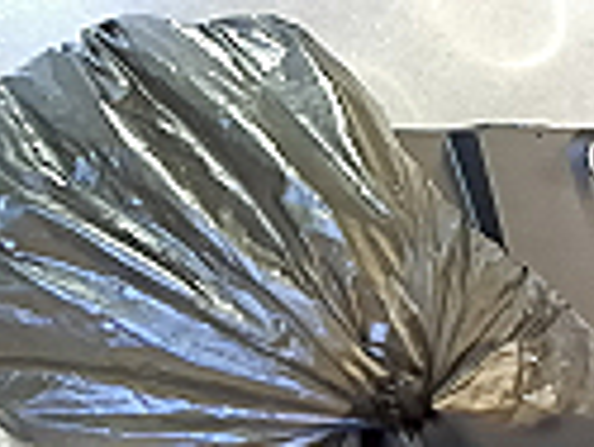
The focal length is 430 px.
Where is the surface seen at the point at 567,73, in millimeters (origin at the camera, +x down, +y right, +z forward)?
(-334, 604, 937)

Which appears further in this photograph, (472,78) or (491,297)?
(472,78)

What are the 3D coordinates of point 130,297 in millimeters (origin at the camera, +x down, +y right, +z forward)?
(26, -58, 153)

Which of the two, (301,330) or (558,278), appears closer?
(301,330)

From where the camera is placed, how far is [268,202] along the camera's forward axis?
0.450ft

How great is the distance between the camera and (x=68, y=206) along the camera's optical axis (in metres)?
0.167

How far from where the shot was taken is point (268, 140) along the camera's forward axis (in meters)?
0.147

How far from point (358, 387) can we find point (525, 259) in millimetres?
471

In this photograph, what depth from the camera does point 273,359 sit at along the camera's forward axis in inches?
5.13

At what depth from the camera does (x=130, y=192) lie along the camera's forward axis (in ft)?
0.493

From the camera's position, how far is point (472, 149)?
0.539 meters

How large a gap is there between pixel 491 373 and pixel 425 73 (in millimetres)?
803

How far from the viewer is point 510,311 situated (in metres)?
0.141

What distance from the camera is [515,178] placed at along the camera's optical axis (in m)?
0.536

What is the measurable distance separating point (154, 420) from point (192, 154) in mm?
87

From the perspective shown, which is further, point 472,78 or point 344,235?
point 472,78

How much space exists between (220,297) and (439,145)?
474 millimetres

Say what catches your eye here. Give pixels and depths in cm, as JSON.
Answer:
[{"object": "trash bag", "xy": [178, 240], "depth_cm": 14.3}]
